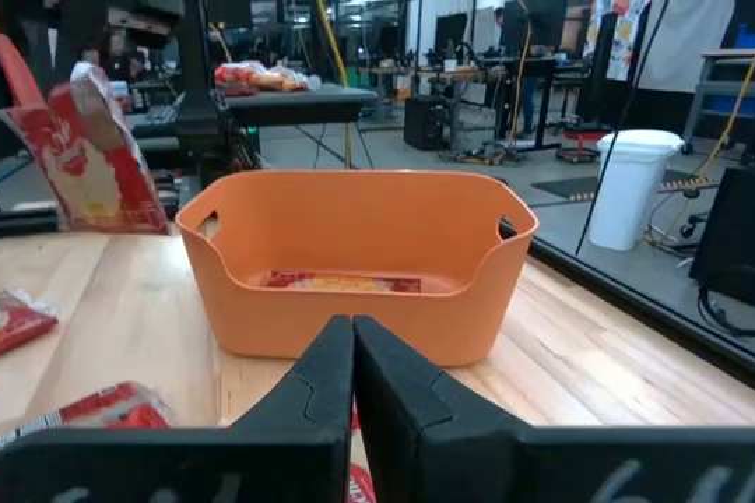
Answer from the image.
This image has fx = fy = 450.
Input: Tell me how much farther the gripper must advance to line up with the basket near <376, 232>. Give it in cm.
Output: about 36.9 centimeters
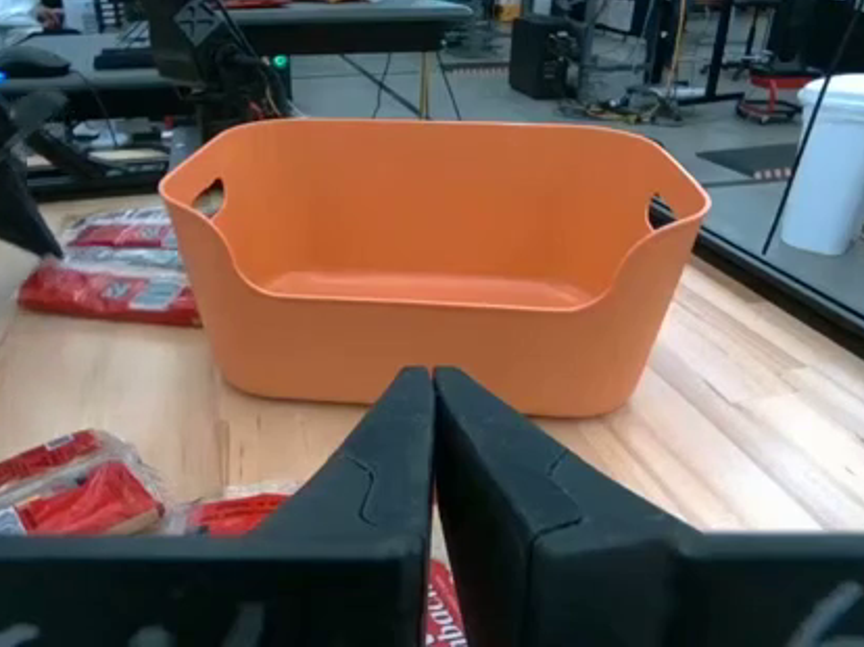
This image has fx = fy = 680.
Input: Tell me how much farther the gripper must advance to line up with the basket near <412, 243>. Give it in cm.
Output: about 38.0 centimeters
